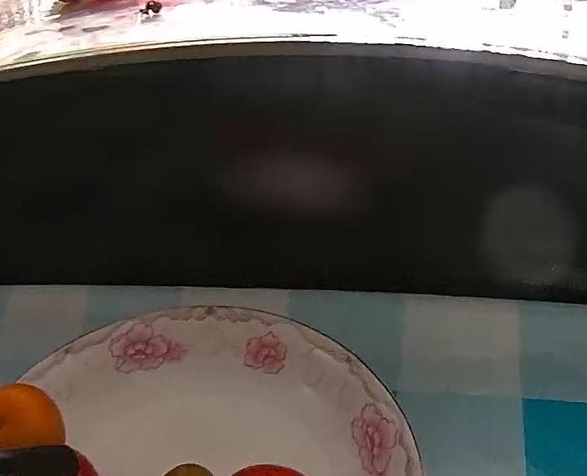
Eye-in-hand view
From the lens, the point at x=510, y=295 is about 27.3 cm away.
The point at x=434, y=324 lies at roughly 26.9 cm from the camera.
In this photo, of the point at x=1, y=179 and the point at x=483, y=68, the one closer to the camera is the point at x=483, y=68.
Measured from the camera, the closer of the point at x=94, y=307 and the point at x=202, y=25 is the point at x=202, y=25.
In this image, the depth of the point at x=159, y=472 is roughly 21.7 cm.
